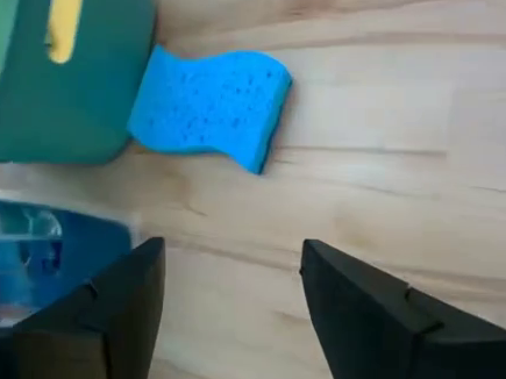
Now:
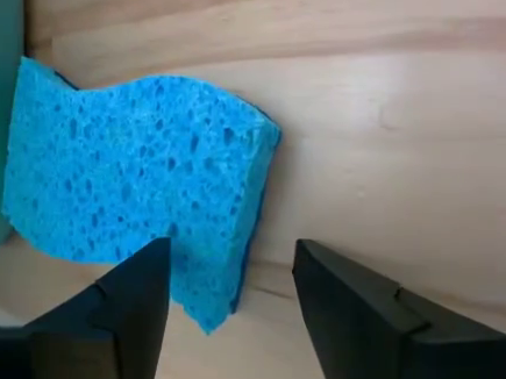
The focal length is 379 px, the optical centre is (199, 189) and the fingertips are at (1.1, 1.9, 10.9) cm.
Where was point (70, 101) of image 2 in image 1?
[182, 65]
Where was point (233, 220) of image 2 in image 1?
[266, 113]
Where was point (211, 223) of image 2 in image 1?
[256, 115]
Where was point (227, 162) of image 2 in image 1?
[267, 87]
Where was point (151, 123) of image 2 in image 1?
[229, 73]
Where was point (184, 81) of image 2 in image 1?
[248, 53]
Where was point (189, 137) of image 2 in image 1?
[248, 78]
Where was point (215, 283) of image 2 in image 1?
[256, 148]
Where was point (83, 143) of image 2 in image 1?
[188, 85]
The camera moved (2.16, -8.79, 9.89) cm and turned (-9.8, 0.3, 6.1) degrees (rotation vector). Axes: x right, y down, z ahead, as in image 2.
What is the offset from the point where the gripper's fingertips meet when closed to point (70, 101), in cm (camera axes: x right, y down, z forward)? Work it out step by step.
In image 1: (182, 65)
Lens distortion: small
With the camera's turn undone = (182, 65) rotated by (9.8, -0.3, -6.1) degrees = (161, -9)
Disparity in y = -9 − 101 = -110 px
Pixels from centre = -9 − 189 = -198 px
Depth = (focal length × move down − pixels from centre × move ahead) ÷ disparity = (379 × (-8.79) − (-198) × 9.89) ÷ (-110) = (-3331.41 − (-1958.22)) ÷ (-110) = -1373.19 ÷ (-110) = 12.5 cm
Right of the camera = (x − centre x) × depth ÷ focal length = (70 − 199) × 12.5 ÷ 379 = -4.3 cm
Down from the camera = (y − centre y) × depth ÷ focal length = (101 − 189) × 12.5 ÷ 379 = -2.9 cm
From the fingertips = (right, down, depth) − fingertips = (-4.3, -2.9, 12.5) − (1.1, 1.9, 10.9) = (-5.4, -4.8, 1.6) cm
Would the fingertips close on that exact spot? no
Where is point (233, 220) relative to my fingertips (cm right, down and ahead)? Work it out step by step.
In image 1: (266, 113)
Lens distortion: small
With the camera's turn undone = (266, 113) rotated by (9.8, -0.3, -6.1) degrees = (255, 36)
Disparity in y = 36 − 220 = -184 px
Pixels from centre = 36 − 189 = -153 px
Depth = (focal length × move down − pixels from centre × move ahead) ÷ disparity = (379 × (-8.79) − (-153) × 9.89) ÷ (-184) = (-3331.41 − (-1513.17)) ÷ (-184) = -1818.24 ÷ (-184) = 9.9 cm
Right of the camera = (x − centre x) × depth ÷ focal length = (233 − 199) × 9.9 ÷ 379 = 0.9 cm
Down from the camera = (y − centre y) × depth ÷ focal length = (220 − 189) × 9.9 ÷ 379 = 0.8 cm
From the fingertips = (right, down, depth) − fingertips = (0.9, 0.8, 9.9) − (1.1, 1.9, 10.9) = (-0.2, -1.1, -1.0) cm
Would the fingertips close on that exact spot? maybe
